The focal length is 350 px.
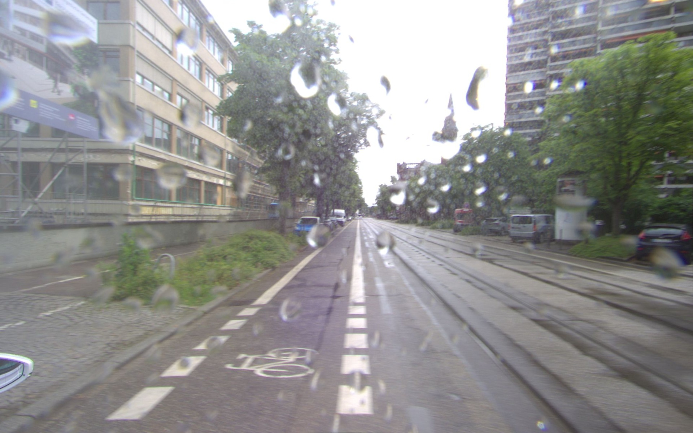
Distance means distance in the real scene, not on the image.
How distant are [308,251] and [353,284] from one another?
774cm

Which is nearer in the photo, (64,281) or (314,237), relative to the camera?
(64,281)

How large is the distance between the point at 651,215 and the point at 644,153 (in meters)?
5.85

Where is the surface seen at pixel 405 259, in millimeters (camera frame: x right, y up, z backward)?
(2044, -1226, -12429)

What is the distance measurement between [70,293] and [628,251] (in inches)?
790

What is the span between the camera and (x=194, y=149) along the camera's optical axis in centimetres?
3742

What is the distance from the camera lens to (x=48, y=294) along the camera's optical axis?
19.6 feet

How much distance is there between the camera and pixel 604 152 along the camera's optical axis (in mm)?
16676

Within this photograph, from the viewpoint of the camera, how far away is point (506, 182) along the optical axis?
108 ft

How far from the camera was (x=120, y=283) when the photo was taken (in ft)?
20.4

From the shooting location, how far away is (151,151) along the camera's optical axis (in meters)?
27.7

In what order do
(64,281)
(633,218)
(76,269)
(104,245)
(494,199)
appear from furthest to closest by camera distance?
(494,199), (633,218), (104,245), (76,269), (64,281)

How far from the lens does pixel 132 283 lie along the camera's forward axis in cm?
621

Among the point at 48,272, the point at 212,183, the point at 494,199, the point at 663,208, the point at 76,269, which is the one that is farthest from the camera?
the point at 212,183

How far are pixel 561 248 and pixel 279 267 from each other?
49.4 feet

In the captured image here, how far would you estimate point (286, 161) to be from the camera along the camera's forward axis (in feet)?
52.2

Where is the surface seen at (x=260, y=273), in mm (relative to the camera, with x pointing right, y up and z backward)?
(-2278, -1275, -9338)

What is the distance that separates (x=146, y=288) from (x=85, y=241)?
4.94m

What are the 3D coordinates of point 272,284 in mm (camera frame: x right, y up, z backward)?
(-1698, -1341, -8111)

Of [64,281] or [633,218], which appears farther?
[633,218]

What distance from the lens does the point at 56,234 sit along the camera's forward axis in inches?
340

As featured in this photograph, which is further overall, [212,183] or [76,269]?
[212,183]

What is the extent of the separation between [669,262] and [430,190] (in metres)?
51.6
